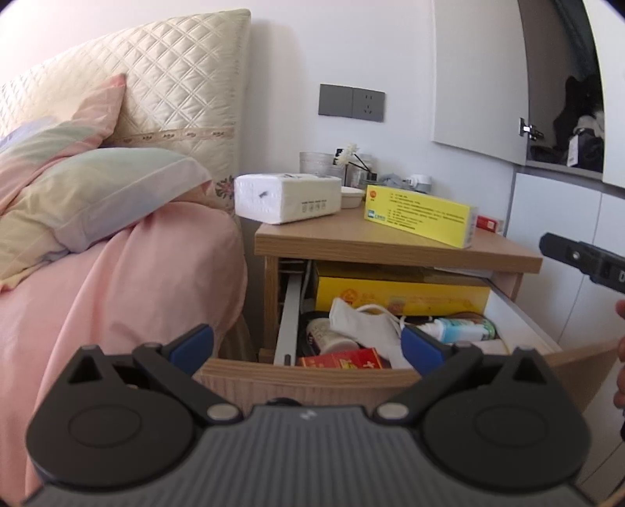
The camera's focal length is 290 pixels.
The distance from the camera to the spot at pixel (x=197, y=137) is 53.6 cm.
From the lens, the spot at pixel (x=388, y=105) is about 65.5 cm away.
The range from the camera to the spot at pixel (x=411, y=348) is 12.4 cm.
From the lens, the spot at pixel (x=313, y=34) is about 58.0 cm away.
